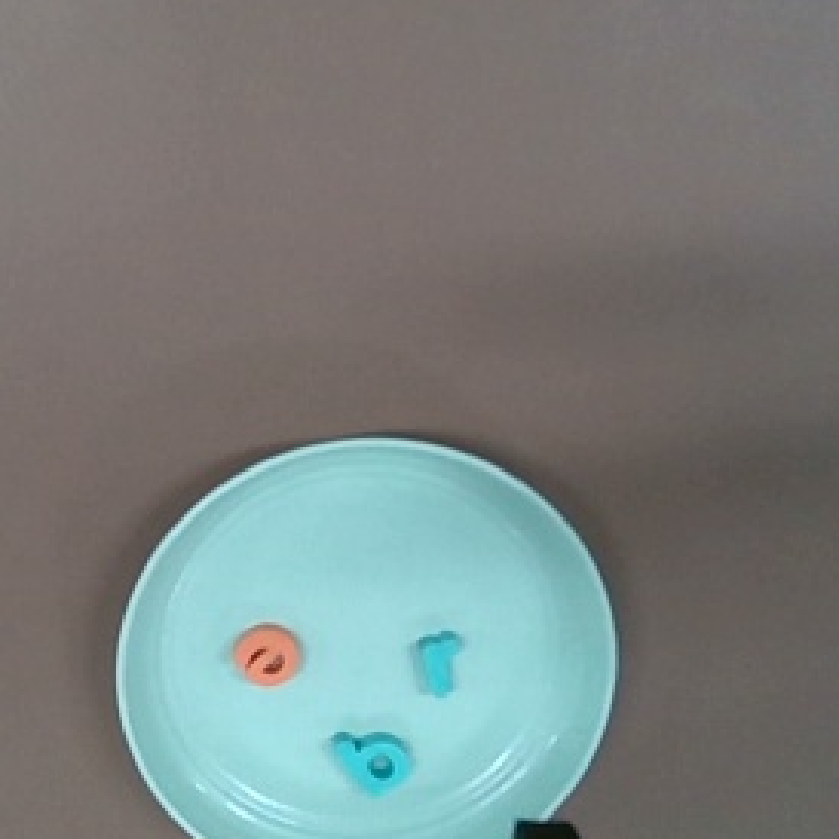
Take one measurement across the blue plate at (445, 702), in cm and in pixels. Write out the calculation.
Physical span: about 19.6 cm
Edge pixels: (120, 667), (613, 667)
Span in pixels = 613 - 120 = 493 px
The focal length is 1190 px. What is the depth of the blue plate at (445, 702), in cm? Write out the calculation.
Distance from the camera = focal length * physical span / span in pixels = 1190 * 19.6 / 493 = 47.3 cm
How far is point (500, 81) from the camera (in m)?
0.437
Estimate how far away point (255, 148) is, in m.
0.443
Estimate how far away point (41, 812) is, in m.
0.511
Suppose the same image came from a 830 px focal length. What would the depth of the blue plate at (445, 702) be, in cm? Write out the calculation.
Distance from the camera = focal length * physical span / span in pixels = 830 * 19.6 / 493 = 33.0 cm
